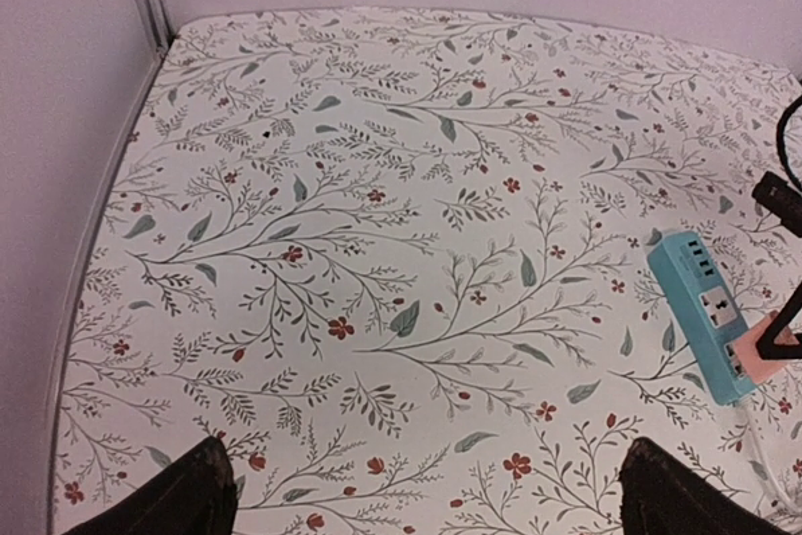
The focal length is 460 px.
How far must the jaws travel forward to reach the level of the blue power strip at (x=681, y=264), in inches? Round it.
That'd be 10 in.

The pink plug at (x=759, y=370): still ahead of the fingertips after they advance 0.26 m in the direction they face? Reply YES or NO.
NO

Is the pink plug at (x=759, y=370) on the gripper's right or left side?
Right, I think.

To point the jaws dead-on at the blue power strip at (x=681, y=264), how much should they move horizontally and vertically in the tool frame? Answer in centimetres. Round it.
It's 22 cm to the right and 9 cm down in the gripper's frame.

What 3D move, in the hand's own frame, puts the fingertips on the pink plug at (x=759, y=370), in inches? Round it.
Measured from the fingertips in gripper coordinates, the pink plug at (x=759, y=370) lies 10 in to the right, 5 in down and 6 in forward.

